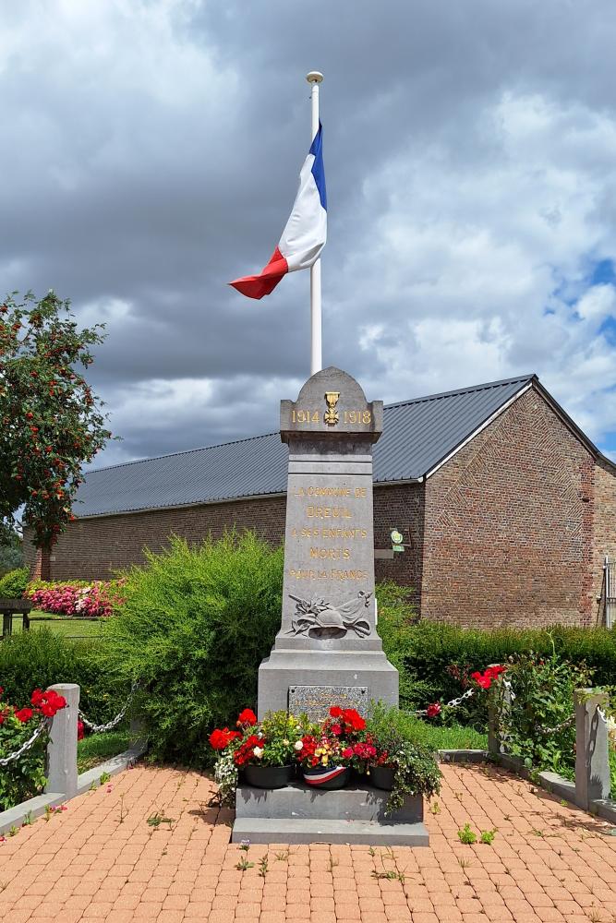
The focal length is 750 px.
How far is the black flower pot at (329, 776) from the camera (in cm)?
535.5
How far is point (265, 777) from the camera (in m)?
5.36
